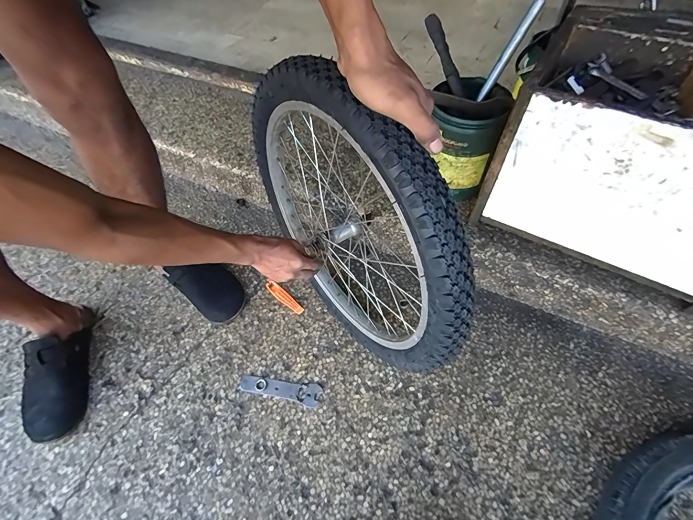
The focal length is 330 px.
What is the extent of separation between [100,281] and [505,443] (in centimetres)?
94.7

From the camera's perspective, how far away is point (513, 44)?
642 millimetres

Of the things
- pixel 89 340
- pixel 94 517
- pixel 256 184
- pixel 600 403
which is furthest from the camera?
pixel 256 184

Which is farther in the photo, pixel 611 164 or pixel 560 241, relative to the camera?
pixel 560 241

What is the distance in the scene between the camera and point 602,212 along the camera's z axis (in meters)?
0.537

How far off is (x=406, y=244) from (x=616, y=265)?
0.386 m

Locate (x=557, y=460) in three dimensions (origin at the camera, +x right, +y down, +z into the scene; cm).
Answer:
(35.8, 34.1, 56.1)

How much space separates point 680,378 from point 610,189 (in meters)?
0.418

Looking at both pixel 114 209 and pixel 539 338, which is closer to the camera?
pixel 114 209

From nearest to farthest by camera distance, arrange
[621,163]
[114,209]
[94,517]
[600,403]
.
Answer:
1. [114,209]
2. [621,163]
3. [94,517]
4. [600,403]

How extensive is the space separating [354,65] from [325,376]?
545mm

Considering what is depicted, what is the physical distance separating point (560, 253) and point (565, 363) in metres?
0.217

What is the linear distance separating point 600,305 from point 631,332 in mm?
90

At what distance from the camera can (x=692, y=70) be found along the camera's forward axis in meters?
0.520

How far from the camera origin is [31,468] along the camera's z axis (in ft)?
1.913

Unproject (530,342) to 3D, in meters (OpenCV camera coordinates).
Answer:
(0.377, 0.170, 0.677)

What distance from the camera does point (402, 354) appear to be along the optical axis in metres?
0.517

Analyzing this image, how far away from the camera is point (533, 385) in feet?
2.072

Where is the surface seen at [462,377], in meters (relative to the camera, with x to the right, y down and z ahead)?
(0.226, 0.230, 0.644)

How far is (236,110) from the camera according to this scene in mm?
1014

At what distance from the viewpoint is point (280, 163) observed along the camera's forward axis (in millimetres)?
609

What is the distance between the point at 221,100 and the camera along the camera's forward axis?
1.049 m

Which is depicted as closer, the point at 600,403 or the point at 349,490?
the point at 349,490
